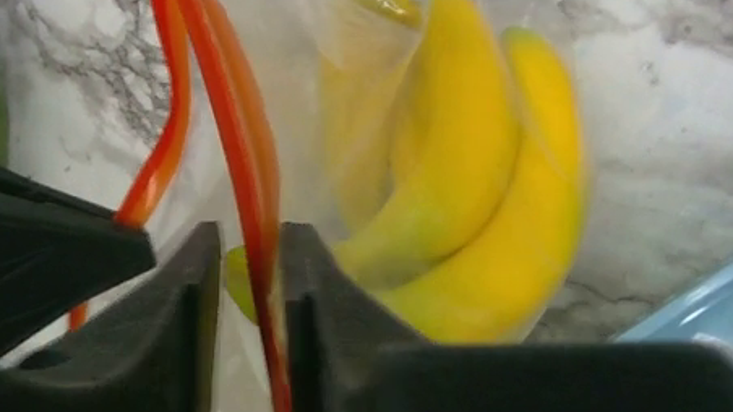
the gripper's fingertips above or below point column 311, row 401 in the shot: above
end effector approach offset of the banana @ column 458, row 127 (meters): 0.081
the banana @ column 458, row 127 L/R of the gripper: right
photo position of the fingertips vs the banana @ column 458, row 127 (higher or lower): lower
